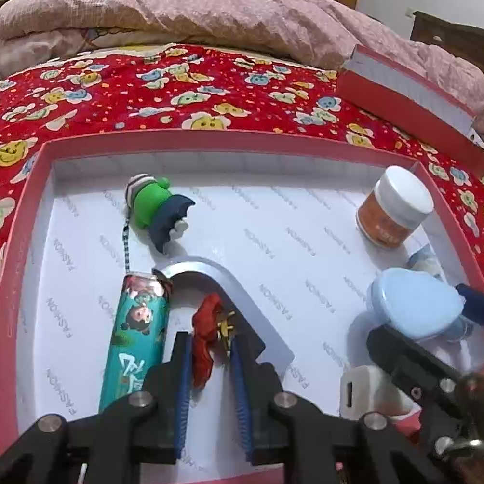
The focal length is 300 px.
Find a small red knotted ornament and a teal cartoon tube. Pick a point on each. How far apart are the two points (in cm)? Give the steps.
Small red knotted ornament: at (206, 318), depth ≈ 12.2 cm
Teal cartoon tube: at (136, 338), depth ≈ 11.8 cm
Gap across the image ≈ 3.0 cm
Depth gap = 12.2 - 11.8 = 0.4 cm
Distance = sqrt(gap across the image^2 + depth gap^2) = sqrt(3.0^2 + 0.4^2) = 3.0 cm
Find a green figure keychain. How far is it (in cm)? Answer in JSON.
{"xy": [153, 208], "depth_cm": 14.4}
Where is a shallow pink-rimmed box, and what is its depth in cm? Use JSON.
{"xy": [27, 227], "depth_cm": 12.7}
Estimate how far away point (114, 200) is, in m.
0.166
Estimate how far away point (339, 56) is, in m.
0.510
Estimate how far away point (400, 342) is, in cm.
10.1
